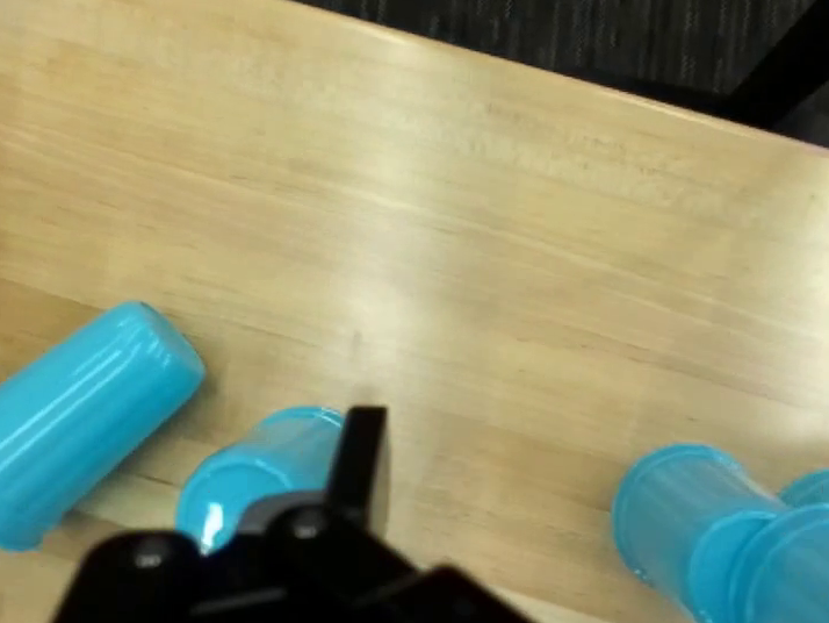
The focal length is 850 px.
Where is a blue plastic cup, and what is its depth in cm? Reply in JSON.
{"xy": [19, 456], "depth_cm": 38.5}
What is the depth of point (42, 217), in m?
0.46
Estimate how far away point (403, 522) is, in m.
0.44
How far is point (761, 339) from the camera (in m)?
0.43
